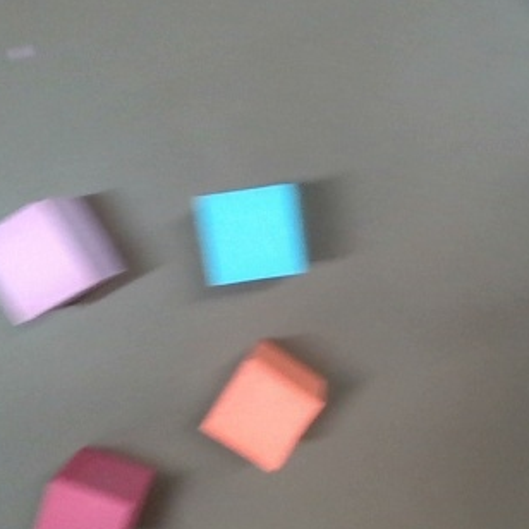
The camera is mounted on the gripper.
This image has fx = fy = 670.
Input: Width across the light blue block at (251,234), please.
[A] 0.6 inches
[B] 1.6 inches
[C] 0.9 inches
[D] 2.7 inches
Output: [D]
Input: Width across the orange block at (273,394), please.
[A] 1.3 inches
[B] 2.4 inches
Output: [B]
